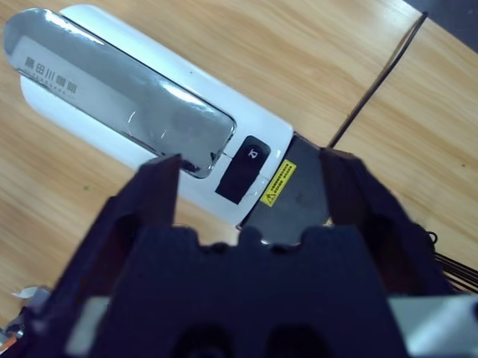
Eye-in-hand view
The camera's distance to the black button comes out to 174 millimeters.
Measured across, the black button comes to 21 millimeters.
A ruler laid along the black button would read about 48 millimeters.
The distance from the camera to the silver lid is 171 millimeters.
